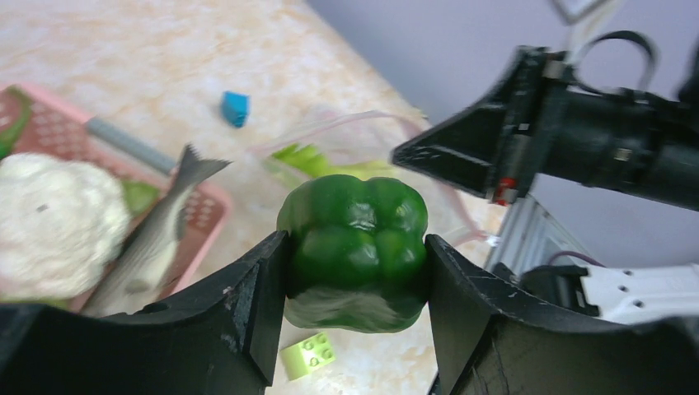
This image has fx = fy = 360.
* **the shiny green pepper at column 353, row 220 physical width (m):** 0.046
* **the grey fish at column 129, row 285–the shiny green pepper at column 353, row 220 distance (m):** 0.252
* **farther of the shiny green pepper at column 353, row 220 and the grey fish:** grey fish
